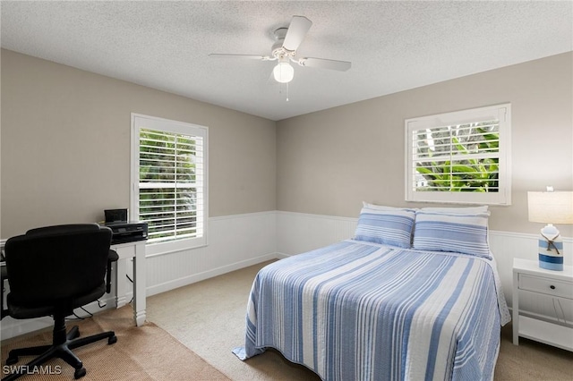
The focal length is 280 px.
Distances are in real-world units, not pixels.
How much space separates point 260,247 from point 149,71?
9.92 feet

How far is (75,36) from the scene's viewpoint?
2.17m

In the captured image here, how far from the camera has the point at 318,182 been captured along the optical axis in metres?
4.32

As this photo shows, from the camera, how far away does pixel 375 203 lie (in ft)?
12.1

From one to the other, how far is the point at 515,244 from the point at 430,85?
6.33 ft

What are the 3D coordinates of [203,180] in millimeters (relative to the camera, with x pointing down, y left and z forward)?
(-143, 1149, 3816)

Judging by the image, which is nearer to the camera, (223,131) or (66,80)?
(66,80)

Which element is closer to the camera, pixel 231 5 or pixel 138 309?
pixel 231 5

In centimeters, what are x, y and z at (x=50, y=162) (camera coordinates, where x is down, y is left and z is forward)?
(-26, 221, 258)

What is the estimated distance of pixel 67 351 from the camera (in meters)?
1.97

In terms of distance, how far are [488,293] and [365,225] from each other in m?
1.41

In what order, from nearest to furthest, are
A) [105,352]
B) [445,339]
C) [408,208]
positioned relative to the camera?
1. [445,339]
2. [105,352]
3. [408,208]

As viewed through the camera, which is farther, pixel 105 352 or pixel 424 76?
pixel 424 76

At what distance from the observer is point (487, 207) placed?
275cm

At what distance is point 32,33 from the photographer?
2.12m

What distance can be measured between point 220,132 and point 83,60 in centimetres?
177

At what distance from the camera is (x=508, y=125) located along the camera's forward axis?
2744 mm

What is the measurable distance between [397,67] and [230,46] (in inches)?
63.8

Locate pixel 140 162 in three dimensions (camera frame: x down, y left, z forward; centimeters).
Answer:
(-33, 171, 321)

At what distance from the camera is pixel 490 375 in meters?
1.63

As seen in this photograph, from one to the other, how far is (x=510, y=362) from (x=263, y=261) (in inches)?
132

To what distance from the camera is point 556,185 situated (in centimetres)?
251

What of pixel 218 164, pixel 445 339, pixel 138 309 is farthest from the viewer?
pixel 218 164
